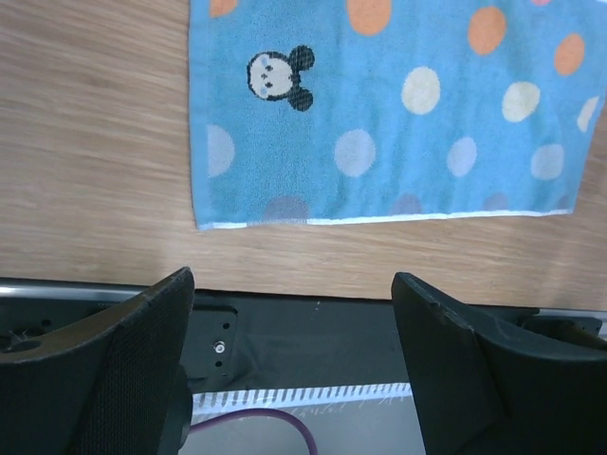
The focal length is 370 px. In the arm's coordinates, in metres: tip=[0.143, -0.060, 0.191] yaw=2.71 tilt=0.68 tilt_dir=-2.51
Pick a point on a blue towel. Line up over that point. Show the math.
Blue towel: at (344, 111)
Spot straight below the gripper: (216, 192)
Error right in the image ≈ 0.117 m
Error up in the image ≈ 0.066 m
Image right, in the arm's axes = (cos(yaw), sin(yaw)) = (cos(2.71), sin(2.71)) = (-0.908, 0.418)
Image up, in the arm's axes = (-sin(yaw), cos(yaw)) = (-0.418, -0.908)
Move = error right × image right + error up × image up = 0.117 × (-0.908, 0.418) + 0.066 × (-0.418, -0.908) = (-0.134, -0.011) m
New position = tip + move = (0.143, -0.060) + (-0.134, -0.011) = (0.009, -0.071) m
Distance to move = √((-0.134)² + (-0.011)²) = 0.134 m
Lined up to begin with (within 0.02 m)? 0.134 ≥ 0.02, so no
